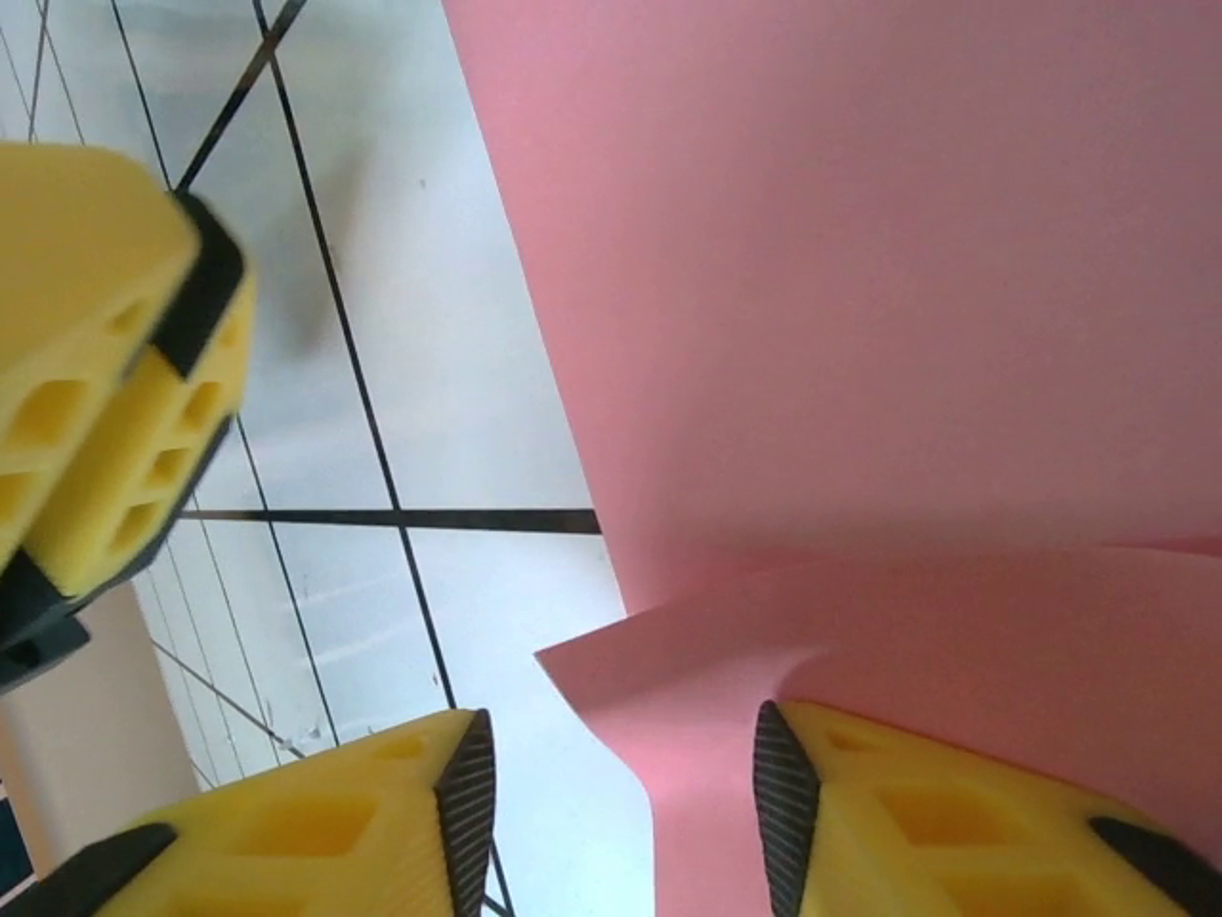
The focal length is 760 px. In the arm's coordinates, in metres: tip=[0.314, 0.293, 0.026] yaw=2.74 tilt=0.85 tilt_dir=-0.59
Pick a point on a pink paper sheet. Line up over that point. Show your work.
Pink paper sheet: at (1066, 663)
Spot straight below the gripper: (689, 706)
Offset right in the picture: about 0.041 m
Offset up in the picture: about 0.024 m
Picture right, in the arm's axes = (cos(yaw), sin(yaw)) = (cos(2.74), sin(2.74)) = (-0.920, 0.391)
Picture up, in the arm's axes = (-sin(yaw), cos(yaw)) = (-0.391, -0.920)
Move = offset right * picture right + offset up * picture up = 0.041 * (-0.920, 0.391) + 0.024 * (-0.391, -0.920) = (-0.047, -0.006) m
Target = tip + move = (0.314, 0.293) + (-0.047, -0.006) = (0.267, 0.287) m
Length of the move = sqrt((-0.047)^2 + (-0.006)^2) = 0.047 m
Lined up before the move (within 0.02 m)? 0.047 >= 0.02, so no
